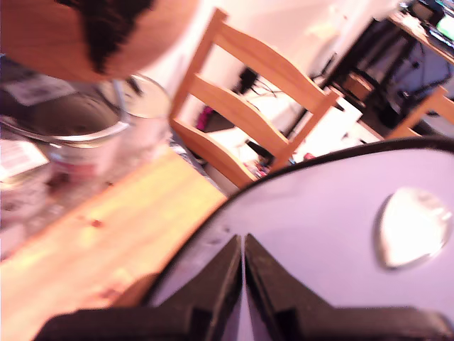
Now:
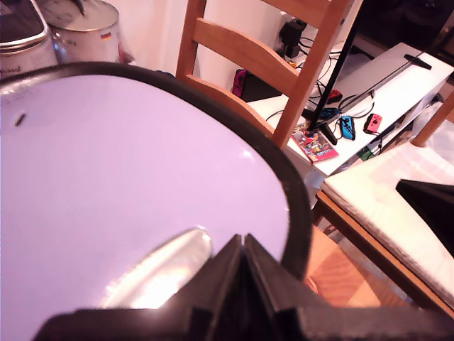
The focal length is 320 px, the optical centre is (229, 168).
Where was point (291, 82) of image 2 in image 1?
[279, 146]
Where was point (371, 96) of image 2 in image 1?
hidden
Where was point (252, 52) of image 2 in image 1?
[247, 115]
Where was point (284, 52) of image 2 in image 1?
[239, 90]
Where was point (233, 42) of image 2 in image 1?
[229, 102]
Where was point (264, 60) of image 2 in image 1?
[257, 124]
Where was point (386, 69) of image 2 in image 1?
hidden
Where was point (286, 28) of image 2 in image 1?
[246, 73]
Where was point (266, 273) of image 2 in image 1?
on the gripper
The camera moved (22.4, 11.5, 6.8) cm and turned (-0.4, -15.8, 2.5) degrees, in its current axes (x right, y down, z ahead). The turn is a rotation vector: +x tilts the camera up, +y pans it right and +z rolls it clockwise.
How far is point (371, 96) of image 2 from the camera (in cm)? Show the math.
Match in image 1: hidden, so can't triangulate
Depth by eye ≈ 159.7 cm
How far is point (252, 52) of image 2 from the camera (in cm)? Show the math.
Match in image 1: (247, 115)
Lens distortion: small
With the camera's turn undone = (247, 115) rotated by (0.4, 15.8, -2.5) degrees = (337, 107)
Shift in x = 337 - 252 = 85 px
Pixels from centre = 337 - 229 = 108 px
Depth = (focal length * move right - pixels from centre * move ahead) / shift = (320 * 22.4 - 108 * 6.8) / 85 = (7168 - 734.4) / 85 = 6433.6 / 85 = 75.7 cm
